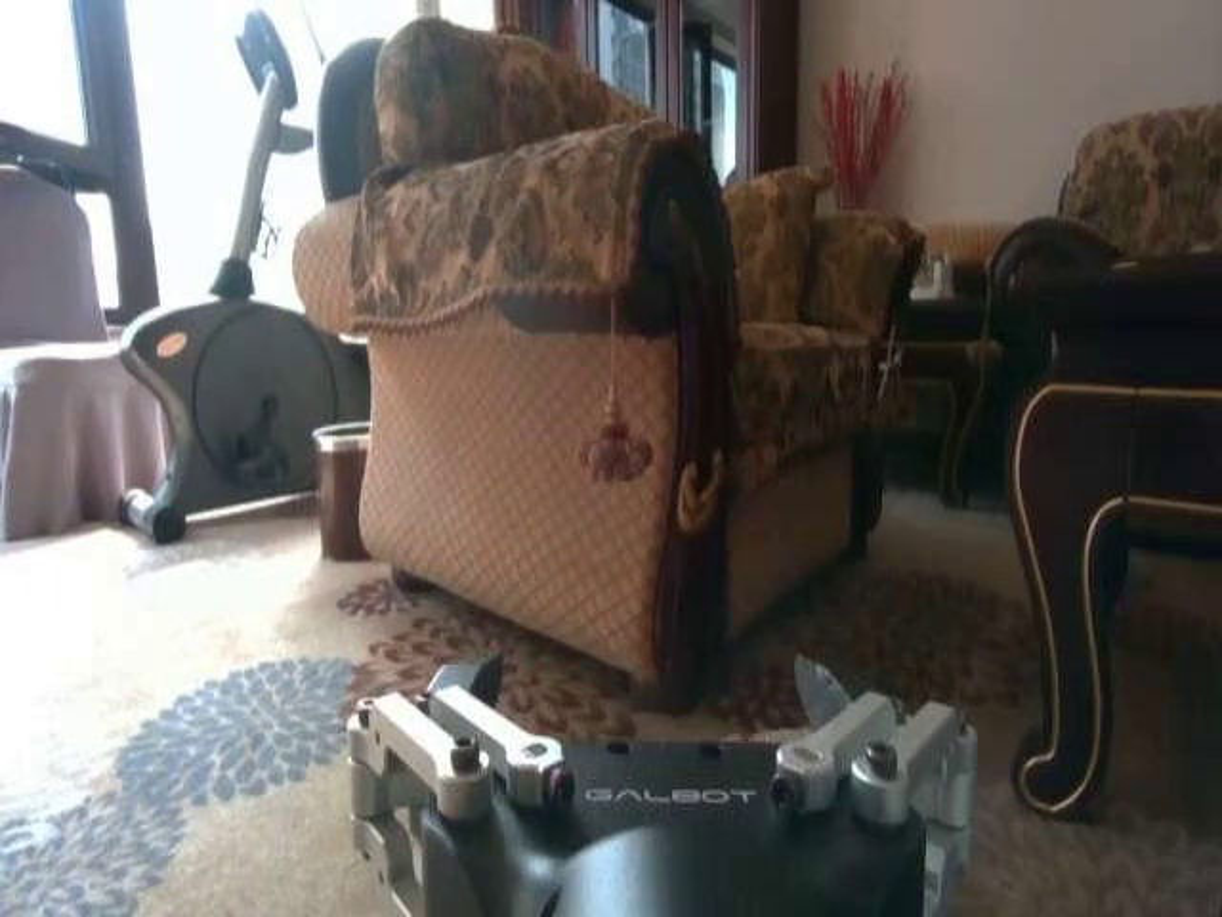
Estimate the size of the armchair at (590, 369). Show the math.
True size ~ 141.4 cm
Edges: (302, 233), (875, 504)
Size in the image = sqrt((875 - 302)**2 + (504 - 233)**2) = 634 px
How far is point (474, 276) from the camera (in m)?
0.89
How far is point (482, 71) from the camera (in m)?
1.36
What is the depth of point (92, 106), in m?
2.42
